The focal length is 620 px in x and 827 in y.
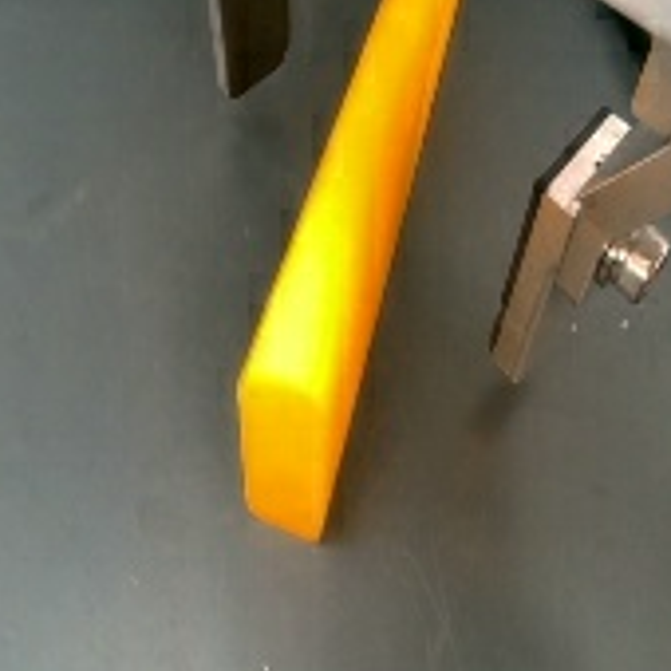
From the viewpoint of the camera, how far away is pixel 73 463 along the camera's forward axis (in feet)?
0.407

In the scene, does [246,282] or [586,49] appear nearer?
[246,282]

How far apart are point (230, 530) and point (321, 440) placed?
3.2 cm

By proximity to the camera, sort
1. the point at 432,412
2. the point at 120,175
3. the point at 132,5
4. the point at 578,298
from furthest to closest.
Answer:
the point at 132,5
the point at 120,175
the point at 432,412
the point at 578,298

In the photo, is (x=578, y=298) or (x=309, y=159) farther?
(x=309, y=159)

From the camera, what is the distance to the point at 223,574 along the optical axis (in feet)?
0.382

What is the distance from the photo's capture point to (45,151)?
0.539 ft

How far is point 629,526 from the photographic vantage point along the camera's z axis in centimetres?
12.6

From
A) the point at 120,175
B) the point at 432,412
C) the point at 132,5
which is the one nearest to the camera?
the point at 432,412

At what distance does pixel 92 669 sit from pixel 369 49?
0.342ft

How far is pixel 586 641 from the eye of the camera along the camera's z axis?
11.5 cm

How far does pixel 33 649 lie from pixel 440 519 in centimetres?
7.6

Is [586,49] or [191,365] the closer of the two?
[191,365]

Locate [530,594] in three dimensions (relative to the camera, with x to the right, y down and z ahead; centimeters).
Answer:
(3.7, 3.7, 11.9)

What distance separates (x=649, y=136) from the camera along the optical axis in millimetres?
97

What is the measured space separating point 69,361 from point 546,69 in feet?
0.514

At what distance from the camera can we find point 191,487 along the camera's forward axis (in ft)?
0.406

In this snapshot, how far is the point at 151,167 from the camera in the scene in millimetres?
164

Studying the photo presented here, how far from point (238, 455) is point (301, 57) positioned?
0.106 m

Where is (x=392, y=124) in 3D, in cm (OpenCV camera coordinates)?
(1.1, -3.2, 12.2)

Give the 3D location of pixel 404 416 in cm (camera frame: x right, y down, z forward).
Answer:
(1.5, 1.3, 13.5)

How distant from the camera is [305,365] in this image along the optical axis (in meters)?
0.092

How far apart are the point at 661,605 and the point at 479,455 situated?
0.040 m
